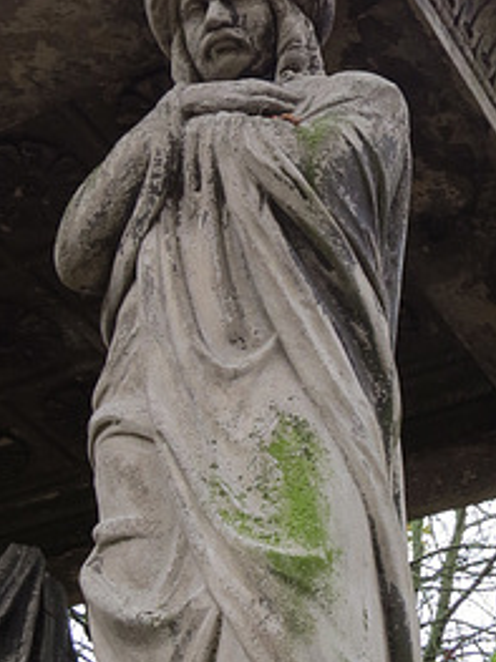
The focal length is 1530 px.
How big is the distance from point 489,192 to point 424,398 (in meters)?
1.57

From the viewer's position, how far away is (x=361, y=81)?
3792 millimetres

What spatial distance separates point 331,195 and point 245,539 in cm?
95

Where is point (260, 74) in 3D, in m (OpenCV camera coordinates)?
(0.03, -0.67, 4.08)

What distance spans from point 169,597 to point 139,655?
0.13m

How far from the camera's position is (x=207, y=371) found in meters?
3.27

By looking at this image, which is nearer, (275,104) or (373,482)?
(373,482)

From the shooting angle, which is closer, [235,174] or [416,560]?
[235,174]

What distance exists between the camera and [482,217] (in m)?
5.21

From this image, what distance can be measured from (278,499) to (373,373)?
0.55m

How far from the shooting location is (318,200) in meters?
3.46

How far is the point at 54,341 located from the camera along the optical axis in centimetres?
630

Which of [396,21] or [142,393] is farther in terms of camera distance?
[396,21]

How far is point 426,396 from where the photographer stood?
648cm

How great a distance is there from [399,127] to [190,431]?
1048 mm

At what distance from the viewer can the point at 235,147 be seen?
3.55 meters

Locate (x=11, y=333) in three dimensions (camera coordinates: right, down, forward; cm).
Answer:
(-97, 1, 627)

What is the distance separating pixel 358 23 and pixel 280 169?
1231 mm

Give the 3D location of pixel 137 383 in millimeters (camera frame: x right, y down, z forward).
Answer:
(-250, 120, 3456)

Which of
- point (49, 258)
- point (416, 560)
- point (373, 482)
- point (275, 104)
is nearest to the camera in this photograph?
point (373, 482)

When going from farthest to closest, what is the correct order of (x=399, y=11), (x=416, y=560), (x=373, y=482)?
1. (x=416, y=560)
2. (x=399, y=11)
3. (x=373, y=482)

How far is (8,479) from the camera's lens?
720cm

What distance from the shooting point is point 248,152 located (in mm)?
3525
